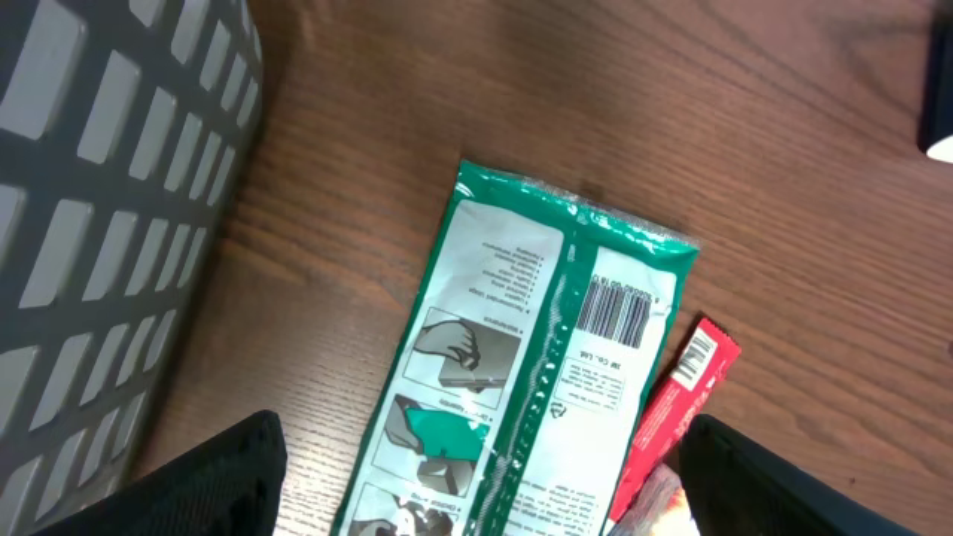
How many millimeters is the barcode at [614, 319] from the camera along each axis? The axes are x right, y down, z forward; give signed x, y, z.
71, 27, 258
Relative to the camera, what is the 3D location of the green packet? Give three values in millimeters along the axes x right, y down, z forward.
11, 83, 248
